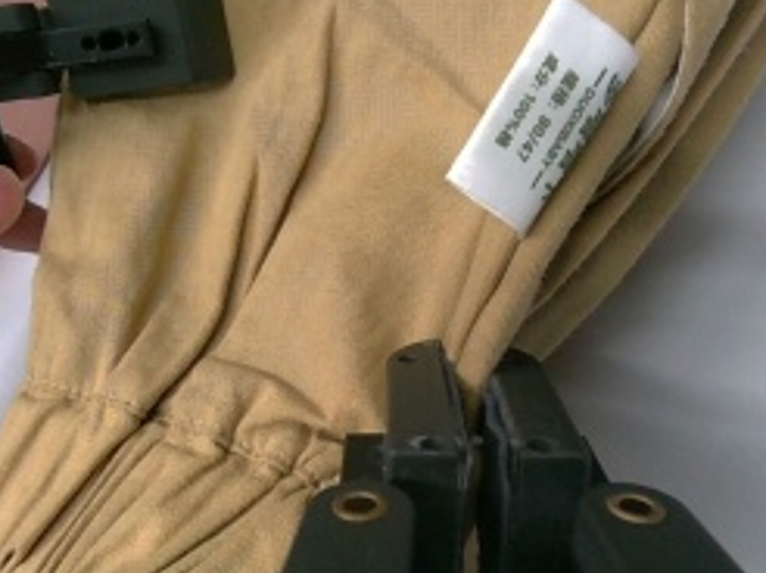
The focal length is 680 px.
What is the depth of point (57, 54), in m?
0.15
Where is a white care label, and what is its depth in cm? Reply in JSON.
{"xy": [540, 113], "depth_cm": 9.0}
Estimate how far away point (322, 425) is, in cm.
11.5
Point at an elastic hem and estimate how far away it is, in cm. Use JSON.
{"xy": [151, 474], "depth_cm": 13.2}
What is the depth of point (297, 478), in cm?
11.6
